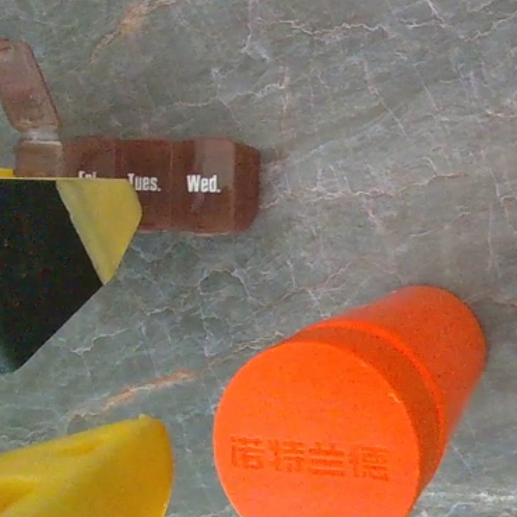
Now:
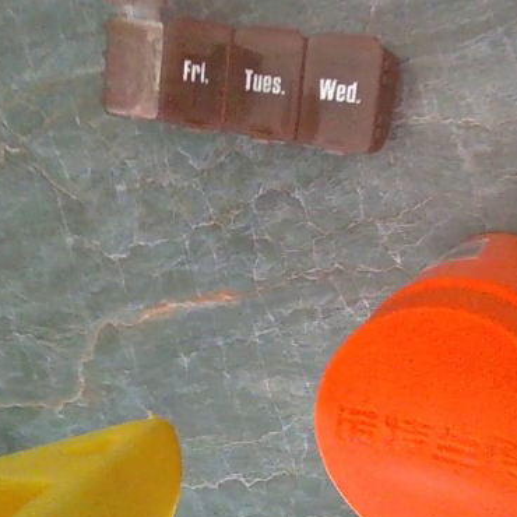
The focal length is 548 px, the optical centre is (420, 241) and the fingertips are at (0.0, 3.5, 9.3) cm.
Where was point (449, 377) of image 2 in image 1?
[313, 400]
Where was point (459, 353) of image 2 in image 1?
[317, 378]
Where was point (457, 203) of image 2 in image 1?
[375, 263]
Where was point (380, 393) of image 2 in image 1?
[262, 422]
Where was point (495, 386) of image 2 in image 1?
[349, 402]
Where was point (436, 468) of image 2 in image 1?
[313, 480]
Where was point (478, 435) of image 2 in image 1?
[342, 446]
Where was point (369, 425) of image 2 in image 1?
[256, 451]
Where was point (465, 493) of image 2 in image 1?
[339, 499]
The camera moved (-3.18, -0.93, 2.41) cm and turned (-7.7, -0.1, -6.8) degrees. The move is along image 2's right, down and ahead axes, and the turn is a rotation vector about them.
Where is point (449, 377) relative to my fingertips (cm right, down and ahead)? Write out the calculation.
In image 1: (313, 400)
Lens distortion: small
Corrected for the turn = (313, 400) rotated by (7.7, 0.1, 6.8) degrees = (304, 310)
Disparity in x = 304 - 449 = -145 px
Pixels from centre = 304 - 420 = -116 px
Depth = (focal length · move right - pixels from centre · move ahead) / disparity = (548 · (-3.18) - (-116) · 2.41) / (-145) = (-1742.64 - (-279.56)) / (-145) = -1463.08 / (-145) = 10.1 cm
Right of the camera = (x - centre x) · depth / focal length = (449 - 420) · 10.1 / 548 = 0.5 cm
Down from the camera = (y - centre y) · depth / focal length = (377 - 241) · 10.1 / 548 = 2.5 cm
From the fingertips = (right, down, depth) - fingertips = (0.5, 2.5, 10.1) - (0.0, 3.5, 9.3) = (0.5, -1.0, 0.8) cm
Would closing now pinch that exact spot? maybe
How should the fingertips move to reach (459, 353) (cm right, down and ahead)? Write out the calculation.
In image 1: (317, 378)
Lens distortion: small
Corrected for the turn = (317, 378) rotated by (7.7, 0.1, 6.8) degrees = (309, 289)
Disparity in x = 309 - 459 = -150 px
Pixels from centre = 309 - 420 = -111 px
Depth = (focal length · move right - pixels from centre · move ahead) / disparity = (548 · (-3.18) - (-111) · 2.41) / (-150) = (-1742.64 - (-267.51)) / (-150) = -1475.13 / (-150) = 9.8 cm
Right of the camera = (x - centre x) · depth / focal length = (459 - 420) · 9.8 / 548 = 0.7 cm
Down from the camera = (y - centre y) · depth / focal length = (353 - 241) · 9.8 / 548 = 2.0 cm
From the fingertips = (right, down, depth) - fingertips = (0.7, 2.0, 9.8) - (0.0, 3.5, 9.3) = (0.7, -1.5, 0.5) cm
Would closing now pinch that exact spot? maybe
